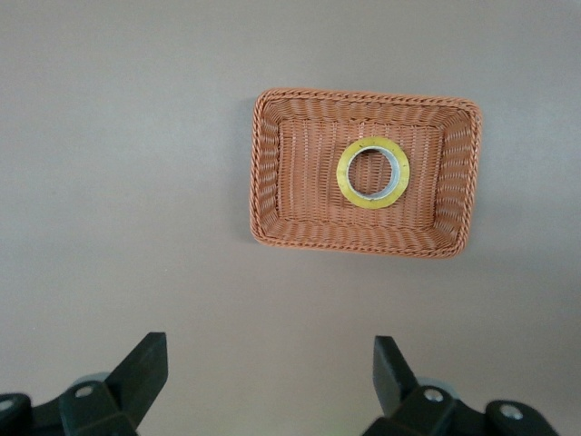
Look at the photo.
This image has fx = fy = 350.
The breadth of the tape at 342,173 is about 11.5 centimeters.
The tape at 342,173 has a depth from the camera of 55.2 centimeters.
